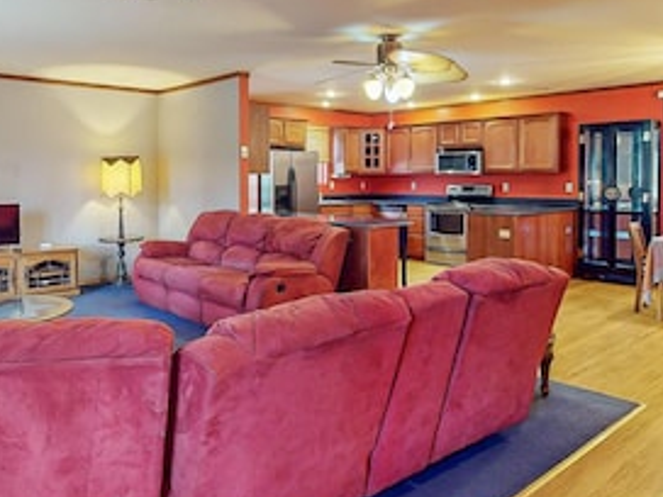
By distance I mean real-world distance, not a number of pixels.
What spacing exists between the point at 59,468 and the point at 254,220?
13.3 feet

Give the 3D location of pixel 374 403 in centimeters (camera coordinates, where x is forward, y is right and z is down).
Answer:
(220, 14, 54)

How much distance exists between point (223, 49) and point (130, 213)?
3.05 meters

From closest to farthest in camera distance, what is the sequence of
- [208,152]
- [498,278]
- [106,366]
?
[106,366], [498,278], [208,152]

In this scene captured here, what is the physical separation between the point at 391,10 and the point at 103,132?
430 centimetres

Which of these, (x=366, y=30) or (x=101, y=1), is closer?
(x=101, y=1)

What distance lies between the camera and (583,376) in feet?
13.2

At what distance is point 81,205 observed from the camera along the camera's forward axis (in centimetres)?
660

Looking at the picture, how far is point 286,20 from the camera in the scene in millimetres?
3879

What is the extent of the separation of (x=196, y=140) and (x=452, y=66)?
3.44 metres

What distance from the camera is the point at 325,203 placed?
8.98 m

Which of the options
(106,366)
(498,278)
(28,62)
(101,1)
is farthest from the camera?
(28,62)

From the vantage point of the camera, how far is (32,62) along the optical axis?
5177 millimetres

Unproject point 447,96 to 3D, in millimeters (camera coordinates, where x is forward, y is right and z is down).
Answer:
(7780, 1528, -2087)

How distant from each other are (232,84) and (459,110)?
12.9 feet

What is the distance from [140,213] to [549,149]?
521 centimetres

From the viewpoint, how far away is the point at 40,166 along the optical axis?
6.21 metres

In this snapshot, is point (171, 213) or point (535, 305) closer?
point (535, 305)

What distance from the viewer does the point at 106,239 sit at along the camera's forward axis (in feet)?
21.9

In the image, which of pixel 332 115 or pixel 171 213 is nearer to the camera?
pixel 171 213

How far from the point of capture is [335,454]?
215cm

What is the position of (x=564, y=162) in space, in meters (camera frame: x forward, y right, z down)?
(7.56, 2.93, -1.15)

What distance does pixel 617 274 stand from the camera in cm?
716
